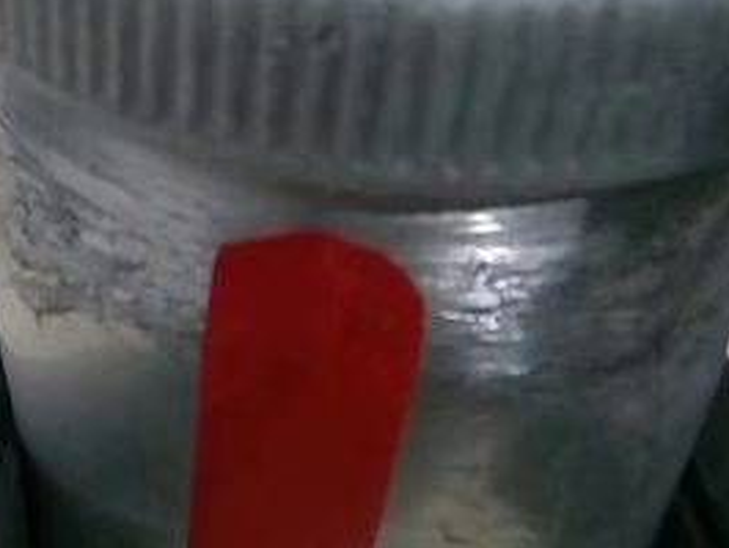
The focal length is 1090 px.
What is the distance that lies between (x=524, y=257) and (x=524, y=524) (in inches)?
0.62

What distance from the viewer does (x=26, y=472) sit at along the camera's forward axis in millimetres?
67

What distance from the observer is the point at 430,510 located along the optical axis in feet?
0.195

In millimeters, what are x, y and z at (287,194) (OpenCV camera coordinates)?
(-4, -4, 52)

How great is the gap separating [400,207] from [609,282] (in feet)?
0.040

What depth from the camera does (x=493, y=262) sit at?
0.180 feet

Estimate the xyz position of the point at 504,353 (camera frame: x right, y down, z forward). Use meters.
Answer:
(0.007, 0.004, 0.057)

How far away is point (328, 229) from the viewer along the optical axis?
53 millimetres

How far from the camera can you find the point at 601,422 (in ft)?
0.199

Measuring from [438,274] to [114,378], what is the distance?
18 mm

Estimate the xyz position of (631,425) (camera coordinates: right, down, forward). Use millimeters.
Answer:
(14, 8, 62)

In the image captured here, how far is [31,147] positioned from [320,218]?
0.016 m

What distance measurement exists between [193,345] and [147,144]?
1.1 centimetres

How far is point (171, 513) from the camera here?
0.060 m

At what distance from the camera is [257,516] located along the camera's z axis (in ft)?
0.193

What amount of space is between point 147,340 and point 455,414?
0.053ft

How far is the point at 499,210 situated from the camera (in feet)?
0.177

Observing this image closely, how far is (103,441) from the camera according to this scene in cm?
6.0
